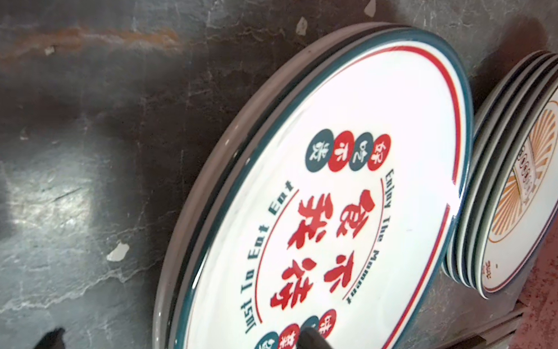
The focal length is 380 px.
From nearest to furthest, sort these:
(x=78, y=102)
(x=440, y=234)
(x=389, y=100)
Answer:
1. (x=78, y=102)
2. (x=389, y=100)
3. (x=440, y=234)

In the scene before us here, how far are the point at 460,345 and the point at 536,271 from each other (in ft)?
0.997

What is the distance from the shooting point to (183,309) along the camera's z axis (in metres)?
0.118

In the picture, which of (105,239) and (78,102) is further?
(105,239)

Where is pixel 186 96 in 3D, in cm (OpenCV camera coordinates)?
(-3.4, -2.7, 13.5)

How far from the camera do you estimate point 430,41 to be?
0.559 feet

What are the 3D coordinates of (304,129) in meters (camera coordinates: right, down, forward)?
(0.008, -0.017, 0.155)

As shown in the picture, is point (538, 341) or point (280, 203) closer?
point (280, 203)

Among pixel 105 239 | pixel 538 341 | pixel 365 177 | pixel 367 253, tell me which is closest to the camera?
pixel 105 239

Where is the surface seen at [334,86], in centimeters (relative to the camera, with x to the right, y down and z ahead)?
(1.8, -3.0, 14.5)

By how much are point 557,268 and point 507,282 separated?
1.393ft

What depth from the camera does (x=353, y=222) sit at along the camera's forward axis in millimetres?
215

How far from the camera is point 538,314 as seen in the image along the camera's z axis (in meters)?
0.757

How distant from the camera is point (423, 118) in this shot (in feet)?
0.692

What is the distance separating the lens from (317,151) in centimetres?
17.0

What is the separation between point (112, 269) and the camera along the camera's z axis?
0.137 metres

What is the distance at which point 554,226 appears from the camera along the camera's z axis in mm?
744

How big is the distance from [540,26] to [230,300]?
353 mm

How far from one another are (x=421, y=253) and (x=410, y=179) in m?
0.053

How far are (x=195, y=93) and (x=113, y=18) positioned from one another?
4.1 centimetres

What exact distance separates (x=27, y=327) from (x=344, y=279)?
0.163 meters

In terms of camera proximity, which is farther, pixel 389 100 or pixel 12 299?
pixel 389 100

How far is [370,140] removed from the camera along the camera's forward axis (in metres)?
0.197
